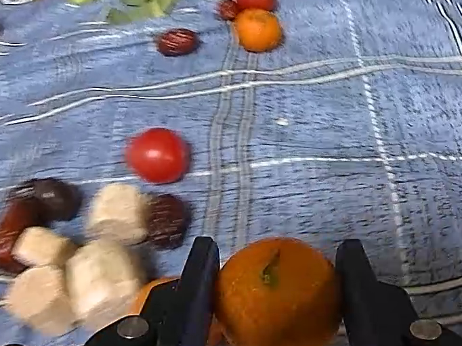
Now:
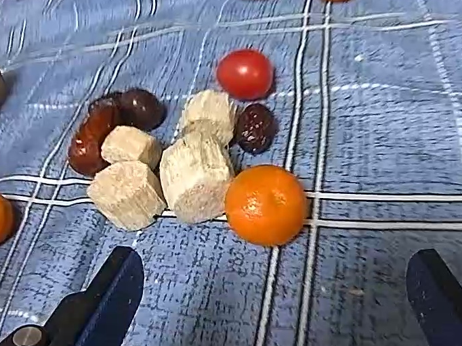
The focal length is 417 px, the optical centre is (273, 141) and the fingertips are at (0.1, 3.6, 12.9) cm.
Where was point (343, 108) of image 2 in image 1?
[263, 188]
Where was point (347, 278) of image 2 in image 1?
out of view
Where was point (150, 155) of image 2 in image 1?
[63, 259]
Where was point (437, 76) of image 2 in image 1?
[371, 137]
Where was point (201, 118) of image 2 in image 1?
[106, 219]
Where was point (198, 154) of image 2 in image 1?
[99, 268]
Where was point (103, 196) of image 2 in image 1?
[19, 309]
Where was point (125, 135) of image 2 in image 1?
[36, 238]
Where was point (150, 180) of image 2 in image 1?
[64, 288]
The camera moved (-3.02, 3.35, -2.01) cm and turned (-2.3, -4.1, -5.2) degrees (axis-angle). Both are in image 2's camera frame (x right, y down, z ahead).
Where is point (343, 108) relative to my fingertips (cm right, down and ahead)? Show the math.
In image 1: (263, 188)
Lens distortion: small
With the camera's turn undone = (263, 188) rotated by (2.3, 4.1, 5.2) degrees = (289, 171)
Disparity in y = 171 - 108 = 63 px
Pixels from centre = 171 - 141 = 30 px
Depth = (focal length × move down - pixels from centre × move ahead) / disparity = (417 × 3.35 - 30 × (-2.01)) / 63 = (1396.95 - (-60.3)) / 63 = 1457.25 / 63 = 23.1 cm
Right of the camera = (x - centre x) × depth / focal length = (343 - 273) × 23.1 / 417 = 3.9 cm
Down from the camera = (y - centre y) × depth / focal length = (108 - 141) × 23.1 / 417 = -1.8 cm
From the fingertips = (right, down, depth) - fingertips = (3.9, -1.8, 23.1) - (0.1, 3.6, 12.9) = (3.8, -5.4, 10.2) cm
Between the fingers? no
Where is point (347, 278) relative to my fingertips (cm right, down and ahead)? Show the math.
In image 1: out of view, so can't triangulate
Estimated depth ≈ 16.0 cm
Right of the camera ≈ 3.0 cm
Down from the camera ≈ 5.5 cm
From the fingertips = (right, down, depth) - fingertips = (3.0, 5.5, 16.0) - (0.1, 3.6, 12.9) = (2.9, 1.9, 3.1) cm
Between the fingers? no
